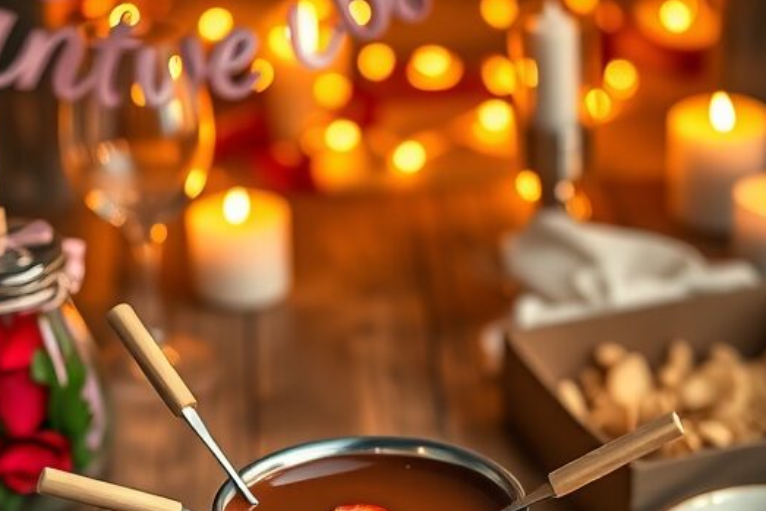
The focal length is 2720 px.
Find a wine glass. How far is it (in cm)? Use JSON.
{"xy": [139, 166], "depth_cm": 182.4}
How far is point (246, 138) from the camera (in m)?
2.258
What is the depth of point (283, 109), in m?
2.194
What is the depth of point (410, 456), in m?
1.391
